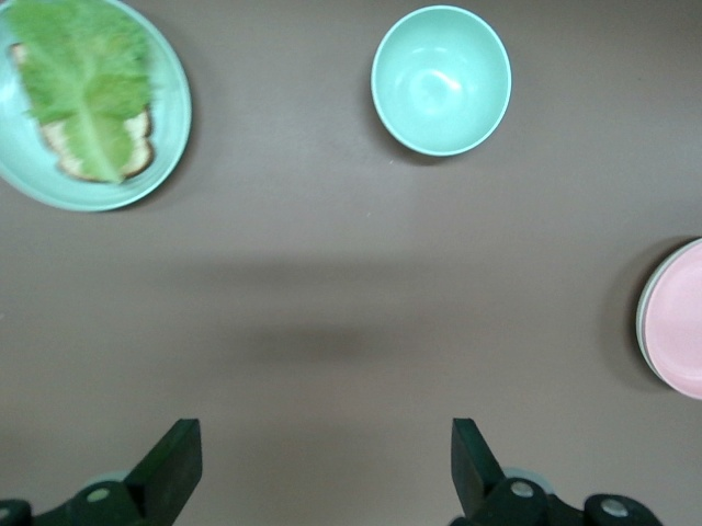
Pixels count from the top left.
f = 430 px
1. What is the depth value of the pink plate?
52 centimetres
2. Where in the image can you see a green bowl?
(442, 79)
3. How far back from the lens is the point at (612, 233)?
50 centimetres
